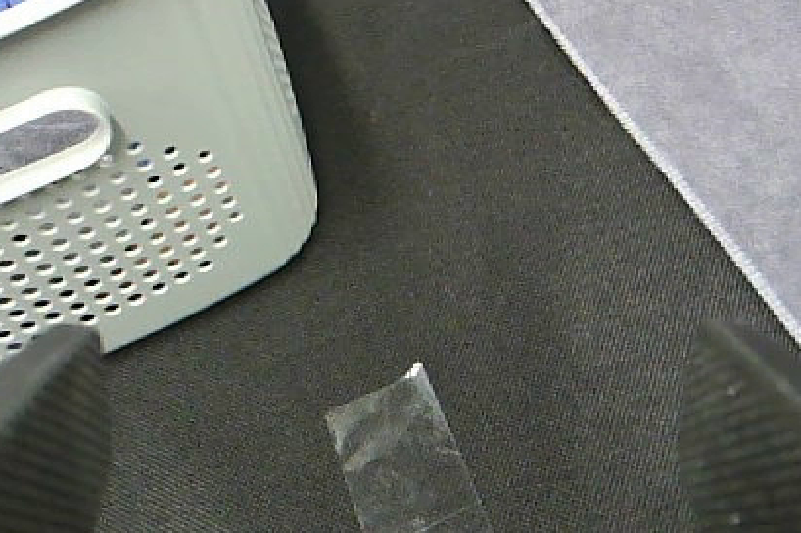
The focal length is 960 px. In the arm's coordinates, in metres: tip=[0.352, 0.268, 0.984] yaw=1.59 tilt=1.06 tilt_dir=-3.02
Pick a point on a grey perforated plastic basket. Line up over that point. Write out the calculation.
Grey perforated plastic basket: at (192, 102)
Where the gripper would land: below the picture
Offset right in the picture: about -0.092 m
Offset up in the picture: about 0.175 m
Picture right, in the arm's axes = (cos(yaw), sin(yaw)) = (cos(1.59), sin(1.59)) = (-0.019, 1.000)
Picture up, in the arm's axes = (-sin(yaw), cos(yaw)) = (-1.000, -0.019)
Move = offset right * picture right + offset up * picture up = -0.092 * (-0.019, 1.000) + 0.175 * (-1.000, -0.019) = (-0.173, -0.095) m
Goal = tip + move = (0.352, 0.268) + (-0.173, -0.095) = (0.179, 0.173) m
Length of the move = sqrt((-0.173)^2 + (-0.095)^2) = 0.197 m
Lined up before the move (within 0.02 m)? 0.197 >= 0.02, so no
